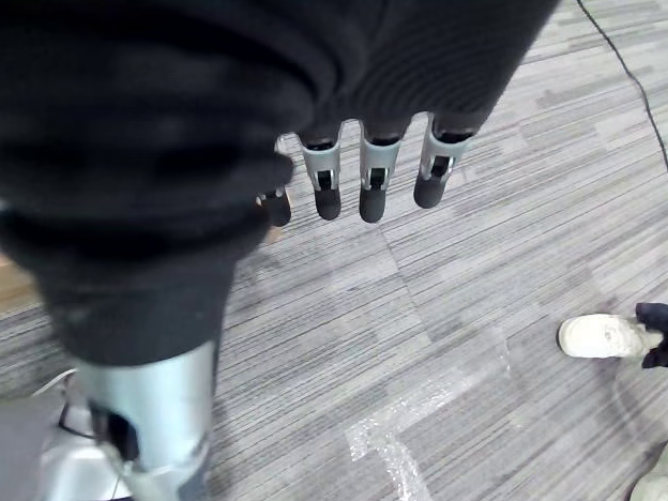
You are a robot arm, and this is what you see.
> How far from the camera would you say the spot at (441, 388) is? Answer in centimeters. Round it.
Relative to the camera, the spot at (441, 388) sits at a depth of 63 cm.
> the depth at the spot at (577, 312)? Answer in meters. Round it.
The spot at (577, 312) sits 0.73 m from the camera.
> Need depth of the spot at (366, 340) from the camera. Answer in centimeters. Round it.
The distance from the camera to the spot at (366, 340) is 60 cm.
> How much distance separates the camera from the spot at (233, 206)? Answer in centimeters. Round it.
The camera is separated from the spot at (233, 206) by 6 cm.
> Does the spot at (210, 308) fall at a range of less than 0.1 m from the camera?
yes
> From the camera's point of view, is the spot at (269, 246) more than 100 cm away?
no
